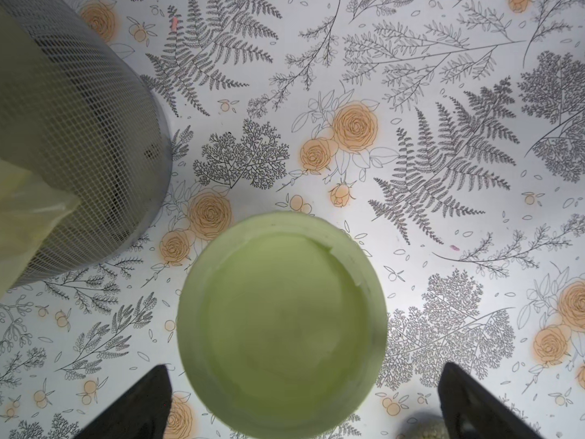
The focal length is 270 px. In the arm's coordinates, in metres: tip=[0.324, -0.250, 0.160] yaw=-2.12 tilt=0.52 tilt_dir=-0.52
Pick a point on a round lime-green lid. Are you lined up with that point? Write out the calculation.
Round lime-green lid: at (282, 324)
Going straight down, the gripper lands at: (302, 360)
Error right in the picture: about -0.008 m
Error up in the picture: about 0.013 m
Picture right, in the arm's axes = (cos(yaw), sin(yaw)) = (cos(-2.12), sin(-2.12)) = (-0.522, -0.853)
Picture up, in the arm's axes = (-sin(yaw), cos(yaw)) = (0.853, -0.522)
Move = error right * picture right + error up * picture up = -0.008 * (-0.522, -0.853) + 0.013 * (0.853, -0.522) = (0.015, 0.000) m
Goal = tip + move = (0.324, -0.250) + (0.015, 0.000) = (0.339, -0.250) m
Length of the move = sqrt(0.015^2 + 0.000^2) = 0.015 m
Lined up (within 0.02 m)? 0.015 < 0.02, so yes
